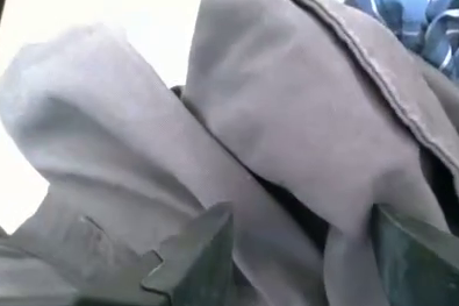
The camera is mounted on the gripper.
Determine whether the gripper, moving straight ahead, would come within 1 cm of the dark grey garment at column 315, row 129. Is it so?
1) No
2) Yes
1) No
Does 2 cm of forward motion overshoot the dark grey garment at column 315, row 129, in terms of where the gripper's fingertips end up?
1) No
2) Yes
2) Yes
